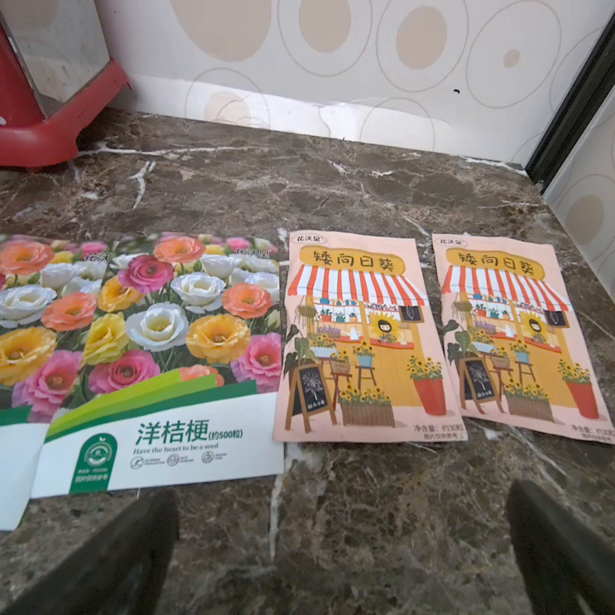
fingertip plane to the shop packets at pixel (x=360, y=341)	14.1cm
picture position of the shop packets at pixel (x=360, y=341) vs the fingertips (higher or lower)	higher
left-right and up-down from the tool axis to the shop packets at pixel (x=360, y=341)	right: 1.2cm, then down: 4.0cm
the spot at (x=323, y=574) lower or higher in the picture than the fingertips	lower
